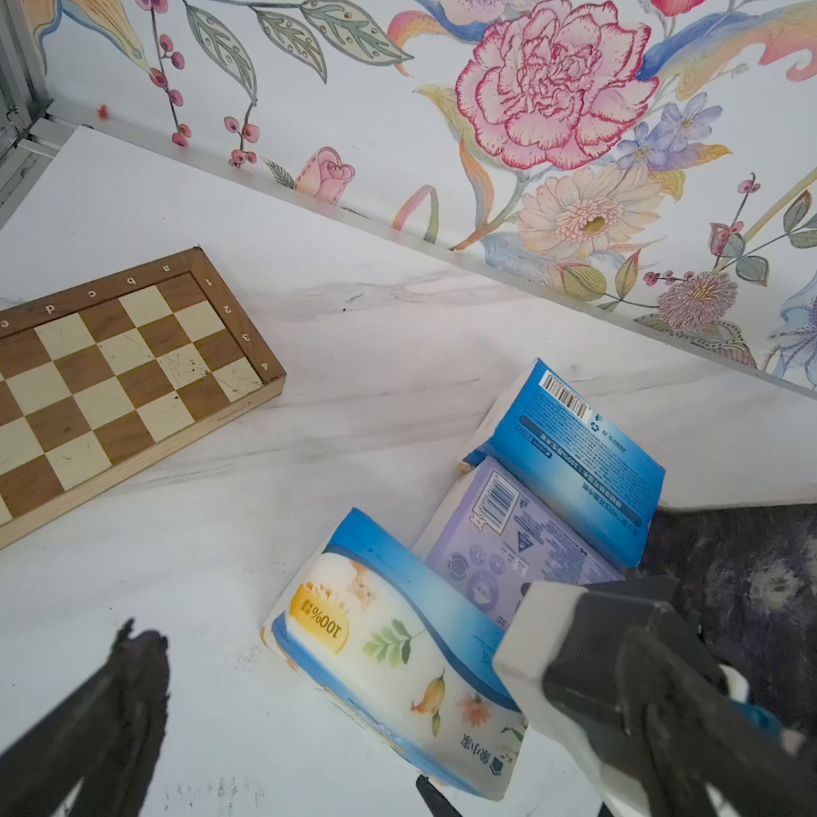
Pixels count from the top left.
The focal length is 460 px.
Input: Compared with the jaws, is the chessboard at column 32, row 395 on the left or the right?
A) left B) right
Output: A
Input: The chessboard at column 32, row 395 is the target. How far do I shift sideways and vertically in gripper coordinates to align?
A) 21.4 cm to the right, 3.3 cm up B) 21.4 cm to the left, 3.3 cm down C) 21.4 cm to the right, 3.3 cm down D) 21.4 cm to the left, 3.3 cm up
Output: B
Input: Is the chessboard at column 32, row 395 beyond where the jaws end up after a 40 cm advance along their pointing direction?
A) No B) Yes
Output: A
